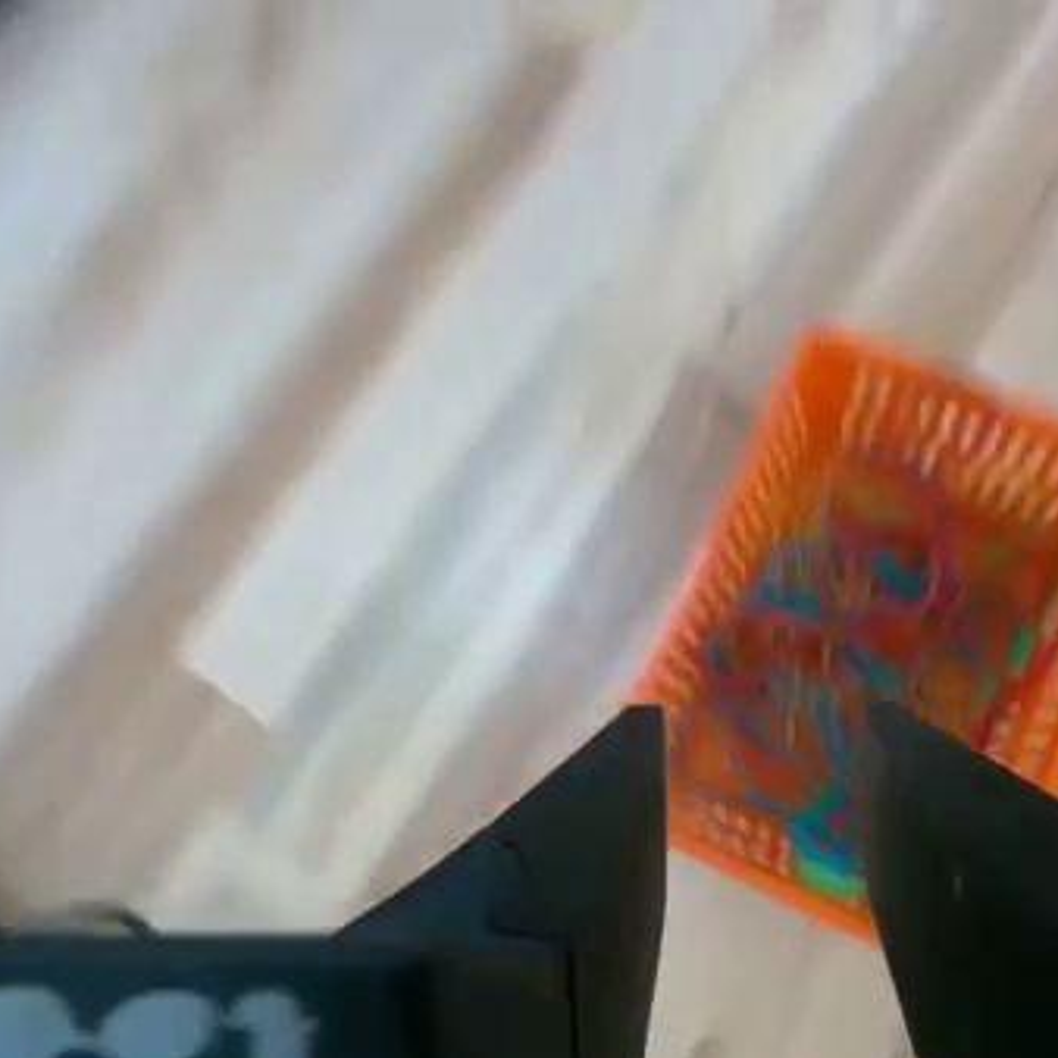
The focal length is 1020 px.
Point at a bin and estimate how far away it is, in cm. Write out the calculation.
Location: (924, 596)
Edges: (778, 899), (1003, 393)
Span in pixels = √((1003 - 778)² + (899 - 393)²) = 554 px
True span ≈ 15.6 cm
Distance = focal length × true span / span in pixels = 1020 × 15.6 / 554 = 28.7 cm
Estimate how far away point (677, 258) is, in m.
0.344
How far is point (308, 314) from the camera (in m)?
0.354
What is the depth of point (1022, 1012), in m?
0.068
